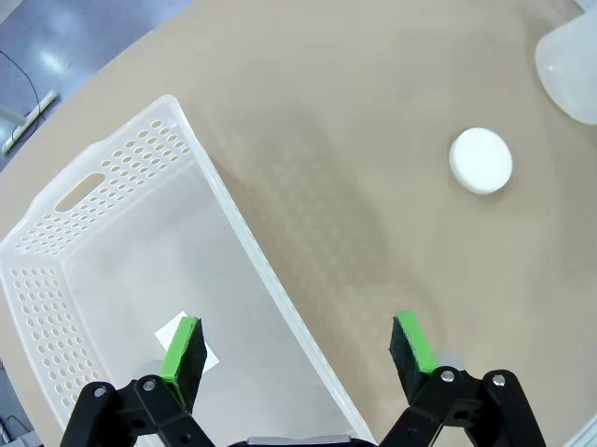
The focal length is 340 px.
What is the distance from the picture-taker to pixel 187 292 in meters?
0.25

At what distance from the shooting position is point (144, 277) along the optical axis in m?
0.26

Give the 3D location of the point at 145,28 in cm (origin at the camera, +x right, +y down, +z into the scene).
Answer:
(-74.9, -99.8, 134.5)

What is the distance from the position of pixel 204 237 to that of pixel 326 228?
95mm

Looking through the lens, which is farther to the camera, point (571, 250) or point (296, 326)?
point (571, 250)

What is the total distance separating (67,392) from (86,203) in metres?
0.15

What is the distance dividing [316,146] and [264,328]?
0.14 m

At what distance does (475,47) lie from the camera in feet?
0.84

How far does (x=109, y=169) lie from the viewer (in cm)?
21.8

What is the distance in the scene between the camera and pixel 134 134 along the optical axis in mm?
204

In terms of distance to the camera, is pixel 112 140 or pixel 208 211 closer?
pixel 112 140

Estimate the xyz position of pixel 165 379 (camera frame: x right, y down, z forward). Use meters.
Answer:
(-0.042, 0.049, 0.097)

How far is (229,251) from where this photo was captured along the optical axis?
0.834 ft

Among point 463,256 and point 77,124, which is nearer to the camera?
point 463,256

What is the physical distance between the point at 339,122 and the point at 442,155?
87 mm

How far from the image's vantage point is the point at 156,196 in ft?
0.88

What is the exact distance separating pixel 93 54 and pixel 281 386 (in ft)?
6.06

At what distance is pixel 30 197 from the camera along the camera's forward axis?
0.29m

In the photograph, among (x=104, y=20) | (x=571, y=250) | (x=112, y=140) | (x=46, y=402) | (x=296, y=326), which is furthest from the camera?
(x=104, y=20)

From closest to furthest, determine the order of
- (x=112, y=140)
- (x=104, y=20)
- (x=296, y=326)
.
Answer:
(x=296, y=326), (x=112, y=140), (x=104, y=20)

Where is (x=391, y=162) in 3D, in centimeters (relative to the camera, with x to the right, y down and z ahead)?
(7.4, -5.2, 25.1)

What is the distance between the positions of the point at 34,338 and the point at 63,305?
5.3 cm

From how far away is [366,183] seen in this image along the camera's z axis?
0.825 ft
